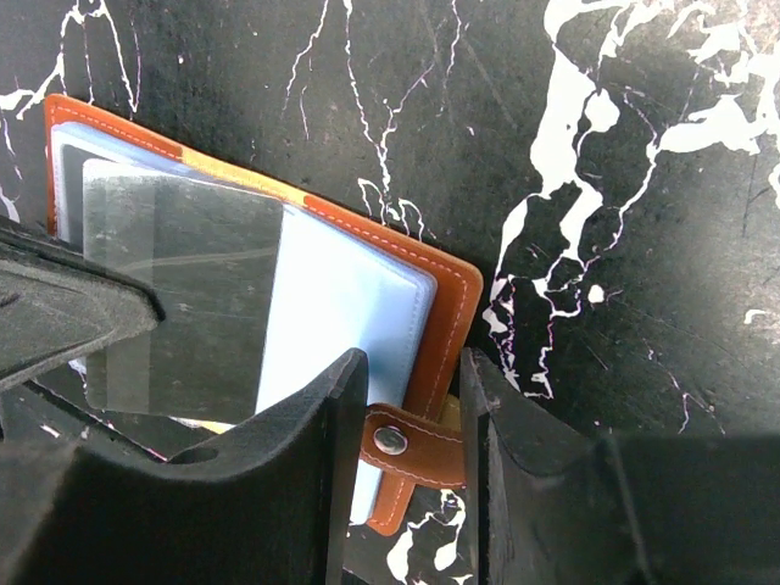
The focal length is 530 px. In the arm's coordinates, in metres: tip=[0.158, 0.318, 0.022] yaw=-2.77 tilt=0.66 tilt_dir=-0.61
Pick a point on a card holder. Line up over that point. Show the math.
Card holder: pixel (457, 277)
Spot straight below the gripper: (410, 360)
Error right in the image ≈ 0.013 m
Error up in the image ≈ 0.025 m
Image right, in the arm's axes = (cos(yaw), sin(yaw)) = (cos(-2.77), sin(-2.77)) = (-0.932, -0.363)
Image up, in the arm's axes = (-sin(yaw), cos(yaw)) = (0.363, -0.932)
Move = error right × image right + error up × image up = 0.013 × (-0.932, -0.363) + 0.025 × (0.363, -0.932) = (-0.003, -0.028) m
Target = tip + move = (0.158, 0.318) + (-0.003, -0.028) = (0.155, 0.290) m
Distance to move = √((-0.003)² + (-0.028)²) = 0.028 m
Already lined up (within 0.02 m)? 0.028 ≥ 0.02, so no
